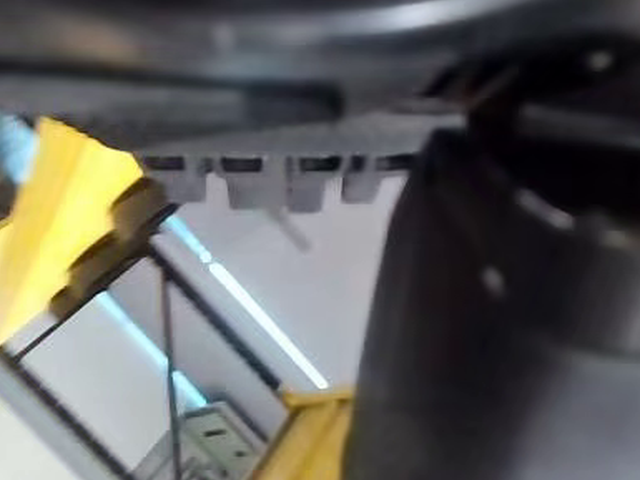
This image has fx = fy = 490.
Given 10 centimeters, is the point at (x=401, y=367) nearer the camera than that?
Yes
Which one is farther, camera-wise: the point at (x=366, y=356) or the point at (x=622, y=387)?
That would be the point at (x=366, y=356).
Depth estimate for the point at (x=83, y=132), please. [cm]
Roughly 6.7 centimeters from the viewpoint.
please estimate depth for the point at (x=625, y=53)
[cm]
Its depth is about 5.2 centimeters.
